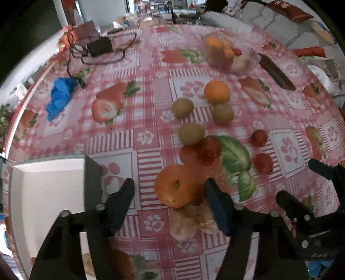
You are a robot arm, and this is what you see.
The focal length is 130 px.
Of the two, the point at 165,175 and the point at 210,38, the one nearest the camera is the point at 165,175.
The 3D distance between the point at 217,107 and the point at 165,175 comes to 10.1 cm.
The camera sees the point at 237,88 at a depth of 18.9 cm.
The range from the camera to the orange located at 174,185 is 10.0 cm.
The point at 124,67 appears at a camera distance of 22.1 cm.
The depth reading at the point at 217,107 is 14.5 cm.
